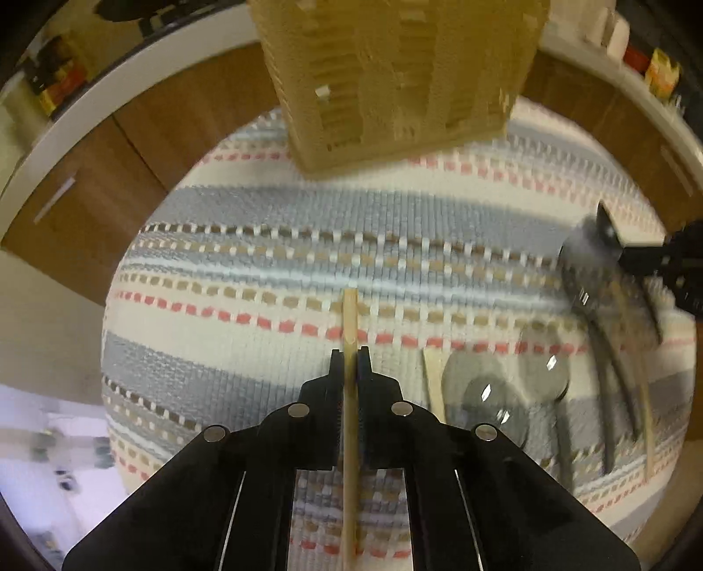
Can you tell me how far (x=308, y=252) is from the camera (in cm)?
15.7

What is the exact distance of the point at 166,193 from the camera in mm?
348

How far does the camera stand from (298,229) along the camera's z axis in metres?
0.16

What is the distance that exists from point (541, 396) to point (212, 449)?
16.1 centimetres

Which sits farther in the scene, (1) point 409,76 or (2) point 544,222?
(2) point 544,222

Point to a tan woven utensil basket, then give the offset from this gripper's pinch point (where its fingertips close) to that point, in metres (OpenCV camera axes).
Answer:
(396, 75), offset (0.025, -0.152, -0.020)

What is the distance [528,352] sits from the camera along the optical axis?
0.13 meters

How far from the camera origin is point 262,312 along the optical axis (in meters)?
0.15

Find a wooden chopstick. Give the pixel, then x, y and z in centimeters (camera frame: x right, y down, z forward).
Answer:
(349, 316), at (-0.1, 1.3, 14.2)

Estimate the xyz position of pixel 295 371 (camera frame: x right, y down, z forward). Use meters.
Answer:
(-0.029, 0.042, 0.134)

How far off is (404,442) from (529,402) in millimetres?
98

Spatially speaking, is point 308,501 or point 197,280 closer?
point 308,501

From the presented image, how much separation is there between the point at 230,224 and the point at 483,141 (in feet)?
0.69

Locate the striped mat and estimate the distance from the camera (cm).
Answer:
(246,246), 16.1 cm

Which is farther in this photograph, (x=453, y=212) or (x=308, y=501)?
(x=453, y=212)

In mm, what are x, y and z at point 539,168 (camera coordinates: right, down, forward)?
(162, -106, 173)

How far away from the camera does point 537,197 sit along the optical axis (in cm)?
16.3

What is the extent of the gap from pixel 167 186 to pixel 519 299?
475mm

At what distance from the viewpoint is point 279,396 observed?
0.13m

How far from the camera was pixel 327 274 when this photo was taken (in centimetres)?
15.1
